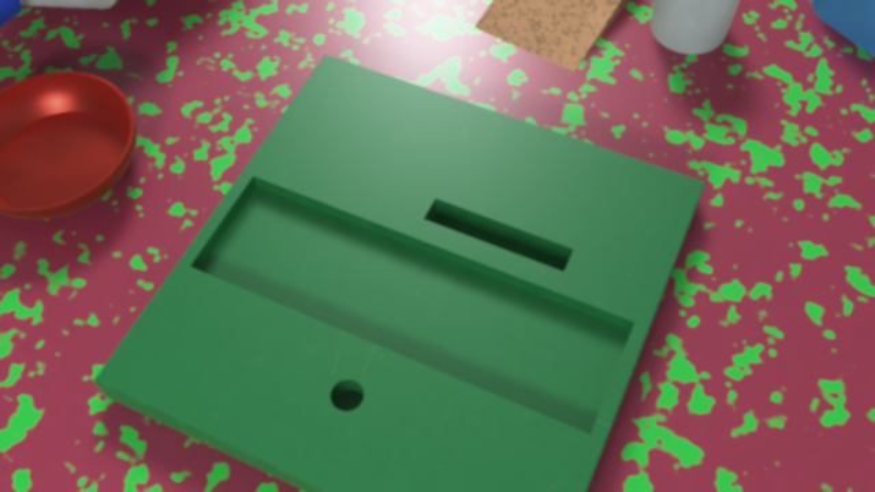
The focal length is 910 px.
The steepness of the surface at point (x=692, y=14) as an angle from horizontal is 89°.
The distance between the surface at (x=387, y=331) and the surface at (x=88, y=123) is 6.0 inches.
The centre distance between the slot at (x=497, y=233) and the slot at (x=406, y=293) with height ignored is 1.5 inches.
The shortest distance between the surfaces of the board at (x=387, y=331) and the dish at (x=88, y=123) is 1.6 inches.
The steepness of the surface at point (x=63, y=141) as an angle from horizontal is 0°.
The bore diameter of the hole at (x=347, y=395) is 0.4 inches.
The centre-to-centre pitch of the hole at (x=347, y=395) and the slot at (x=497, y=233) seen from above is 3.0 inches.
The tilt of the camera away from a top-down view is 32°.
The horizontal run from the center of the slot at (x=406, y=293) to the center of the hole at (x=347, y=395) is 1.6 inches.
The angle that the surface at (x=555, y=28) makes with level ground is 10°.
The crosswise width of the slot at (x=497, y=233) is 0.4 inches.
